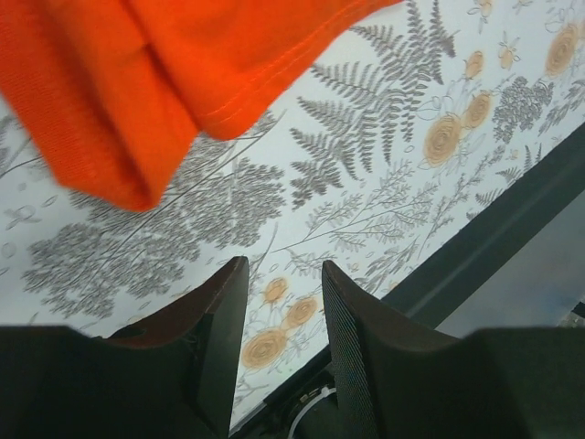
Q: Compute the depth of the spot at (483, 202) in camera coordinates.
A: 35.4 cm
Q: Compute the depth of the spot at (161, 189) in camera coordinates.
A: 16.4 cm
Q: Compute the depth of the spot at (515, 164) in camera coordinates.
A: 35.4 cm
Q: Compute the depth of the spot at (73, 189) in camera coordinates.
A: 16.4 cm
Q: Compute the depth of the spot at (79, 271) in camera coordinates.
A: 18.2 cm
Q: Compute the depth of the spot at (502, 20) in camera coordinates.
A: 25.6 cm
